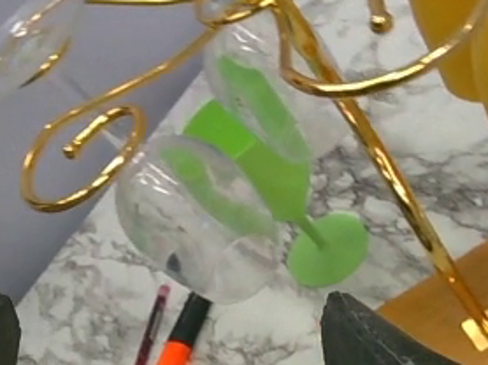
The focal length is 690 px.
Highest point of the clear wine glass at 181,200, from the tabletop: 261 mm
